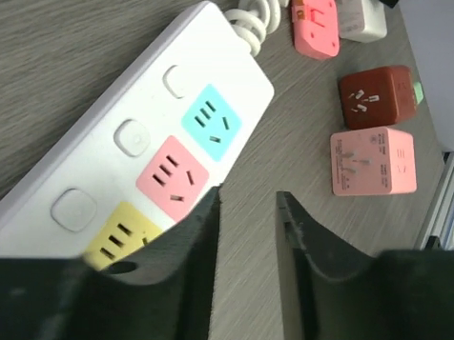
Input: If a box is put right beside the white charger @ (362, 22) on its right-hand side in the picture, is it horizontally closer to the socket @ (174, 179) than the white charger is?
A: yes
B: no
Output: B
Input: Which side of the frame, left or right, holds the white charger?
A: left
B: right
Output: B
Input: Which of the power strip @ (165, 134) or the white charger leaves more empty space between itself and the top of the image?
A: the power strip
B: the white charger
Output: A
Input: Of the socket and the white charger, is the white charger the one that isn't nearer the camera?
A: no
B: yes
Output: B
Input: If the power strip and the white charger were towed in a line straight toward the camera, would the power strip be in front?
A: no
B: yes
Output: B
